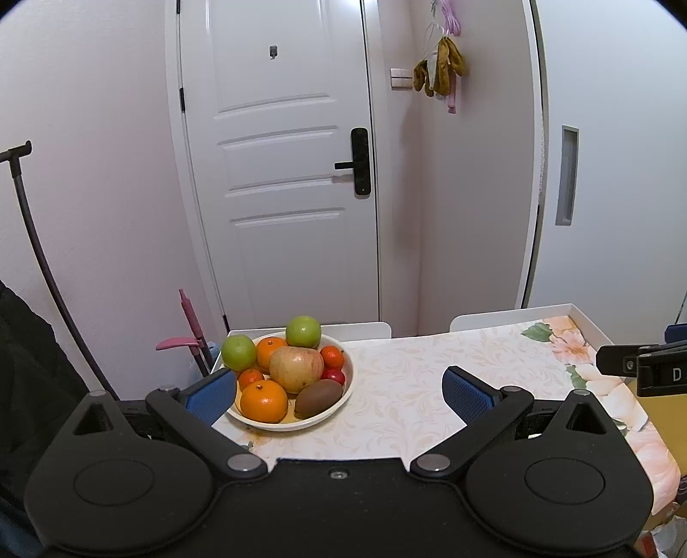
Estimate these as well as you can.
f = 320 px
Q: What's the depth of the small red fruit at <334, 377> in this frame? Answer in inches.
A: ~17.2 inches
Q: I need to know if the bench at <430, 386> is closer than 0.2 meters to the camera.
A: no
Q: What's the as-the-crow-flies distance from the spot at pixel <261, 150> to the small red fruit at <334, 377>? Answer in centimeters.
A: ~107.2 centimeters
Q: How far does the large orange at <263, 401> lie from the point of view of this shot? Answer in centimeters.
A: ~37.2 centimeters
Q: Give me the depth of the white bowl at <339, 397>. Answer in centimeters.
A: ~39.6 centimeters
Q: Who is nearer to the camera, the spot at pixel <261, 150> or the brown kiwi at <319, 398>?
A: the brown kiwi at <319, 398>
